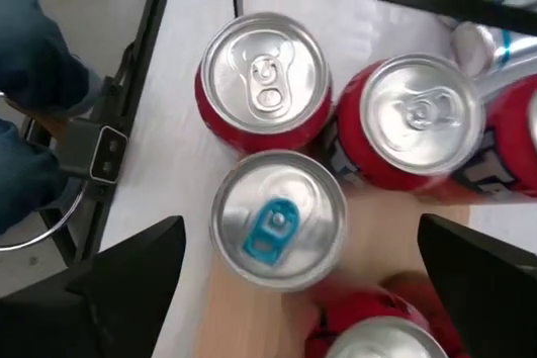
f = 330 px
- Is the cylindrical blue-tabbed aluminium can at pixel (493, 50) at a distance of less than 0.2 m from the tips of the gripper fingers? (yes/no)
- no
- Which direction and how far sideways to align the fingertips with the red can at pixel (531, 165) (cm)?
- right by 11.0 cm
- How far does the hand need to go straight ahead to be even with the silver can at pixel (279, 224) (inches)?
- 0.6 in
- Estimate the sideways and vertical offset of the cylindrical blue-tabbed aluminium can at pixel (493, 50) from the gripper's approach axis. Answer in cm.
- right by 18.1 cm, up by 6.3 cm
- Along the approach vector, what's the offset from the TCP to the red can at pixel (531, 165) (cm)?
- 4.8 cm
